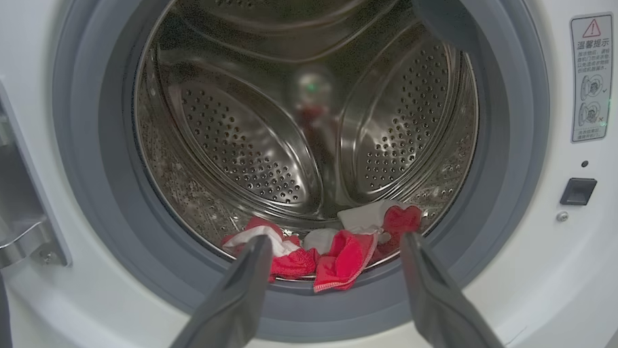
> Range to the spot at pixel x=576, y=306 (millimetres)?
roughly 254 mm
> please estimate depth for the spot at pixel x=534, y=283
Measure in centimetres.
roughly 26.5 cm
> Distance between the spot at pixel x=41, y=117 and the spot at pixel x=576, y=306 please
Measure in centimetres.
roughly 42.1 cm
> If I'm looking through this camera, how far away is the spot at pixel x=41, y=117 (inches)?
roughly 8.4 in
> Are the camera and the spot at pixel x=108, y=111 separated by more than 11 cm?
yes
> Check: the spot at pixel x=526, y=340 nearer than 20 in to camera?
yes
